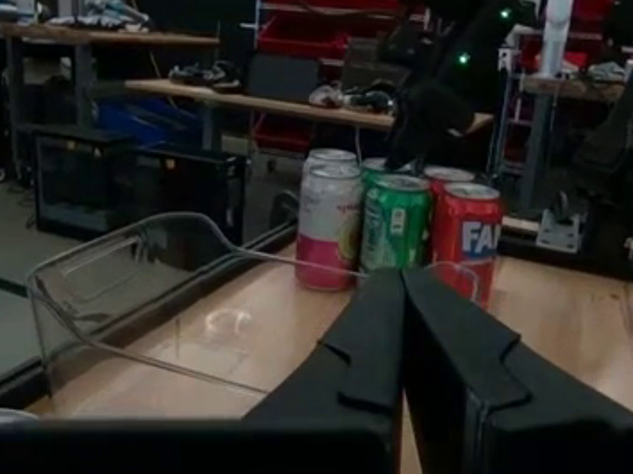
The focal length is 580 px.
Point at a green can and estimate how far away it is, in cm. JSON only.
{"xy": [396, 208], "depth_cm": 54.2}
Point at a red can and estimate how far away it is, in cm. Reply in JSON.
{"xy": [467, 211], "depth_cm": 52.9}
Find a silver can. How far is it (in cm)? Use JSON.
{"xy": [328, 197], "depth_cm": 56.1}
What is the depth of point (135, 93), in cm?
348.6
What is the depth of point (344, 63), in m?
3.122
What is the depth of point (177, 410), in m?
0.391
